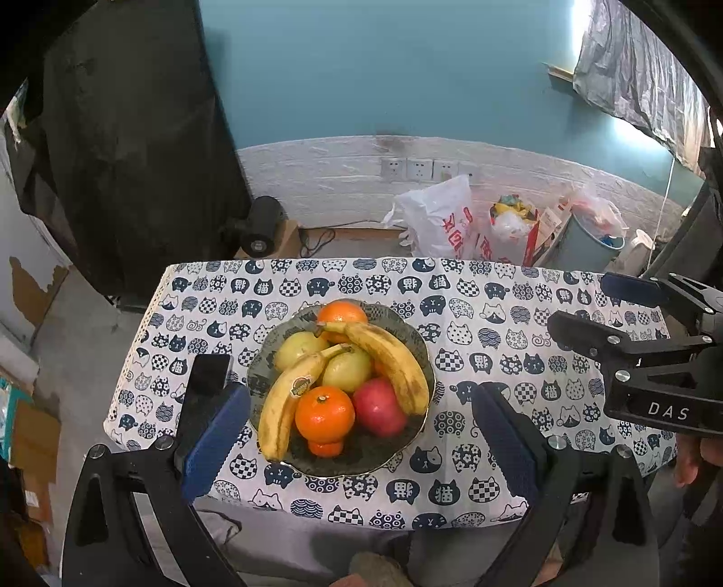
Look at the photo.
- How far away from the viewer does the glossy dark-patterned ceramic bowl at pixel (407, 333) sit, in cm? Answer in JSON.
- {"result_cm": 35.8}
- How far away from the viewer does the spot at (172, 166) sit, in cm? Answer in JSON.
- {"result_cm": 53.1}
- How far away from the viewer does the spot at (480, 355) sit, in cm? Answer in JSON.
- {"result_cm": 36.8}
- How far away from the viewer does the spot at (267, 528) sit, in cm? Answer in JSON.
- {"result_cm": 52.5}
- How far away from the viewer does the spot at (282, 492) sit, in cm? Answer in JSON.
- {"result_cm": 27.2}
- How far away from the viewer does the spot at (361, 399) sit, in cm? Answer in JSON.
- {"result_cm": 29.2}
